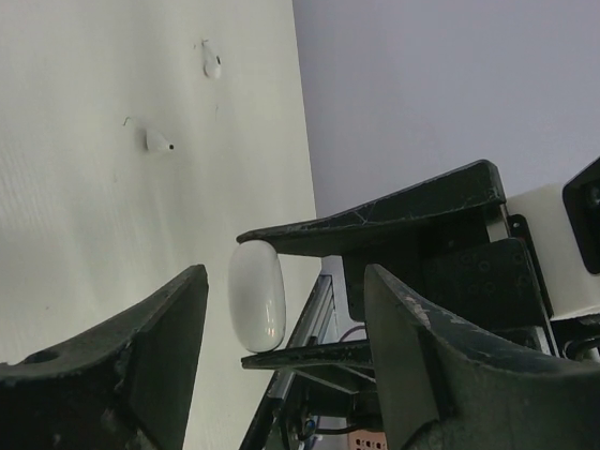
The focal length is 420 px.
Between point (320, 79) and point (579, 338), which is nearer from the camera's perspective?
point (579, 338)

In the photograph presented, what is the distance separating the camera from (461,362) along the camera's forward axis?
6.9cm

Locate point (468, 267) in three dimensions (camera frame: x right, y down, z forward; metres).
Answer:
(0.079, 0.020, 0.199)

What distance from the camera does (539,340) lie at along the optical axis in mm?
169

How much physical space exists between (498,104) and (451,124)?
8.2cm

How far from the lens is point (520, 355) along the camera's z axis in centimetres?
7.5

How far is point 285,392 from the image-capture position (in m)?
0.51

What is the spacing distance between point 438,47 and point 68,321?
2.322 ft

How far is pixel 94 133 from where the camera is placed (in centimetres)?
22.4

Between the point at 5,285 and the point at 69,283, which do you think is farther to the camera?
the point at 69,283

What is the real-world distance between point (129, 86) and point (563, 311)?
0.866 ft

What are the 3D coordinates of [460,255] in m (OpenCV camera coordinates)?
(0.077, 0.015, 0.202)

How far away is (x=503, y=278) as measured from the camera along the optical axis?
188 mm

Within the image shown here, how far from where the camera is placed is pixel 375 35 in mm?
723

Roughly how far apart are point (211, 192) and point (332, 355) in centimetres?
22.1

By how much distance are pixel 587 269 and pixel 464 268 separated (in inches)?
1.93

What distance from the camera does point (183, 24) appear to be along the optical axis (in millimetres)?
324

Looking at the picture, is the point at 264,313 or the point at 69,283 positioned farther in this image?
the point at 69,283

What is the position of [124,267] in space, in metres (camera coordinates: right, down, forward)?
(-0.104, 0.025, 0.245)

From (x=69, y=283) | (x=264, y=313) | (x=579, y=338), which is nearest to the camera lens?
(x=264, y=313)

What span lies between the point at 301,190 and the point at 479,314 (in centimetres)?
50.8

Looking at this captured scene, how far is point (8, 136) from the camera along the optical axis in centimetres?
17.3

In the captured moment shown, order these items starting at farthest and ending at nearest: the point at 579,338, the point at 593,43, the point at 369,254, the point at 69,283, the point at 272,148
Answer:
1. the point at 593,43
2. the point at 272,148
3. the point at 579,338
4. the point at 369,254
5. the point at 69,283
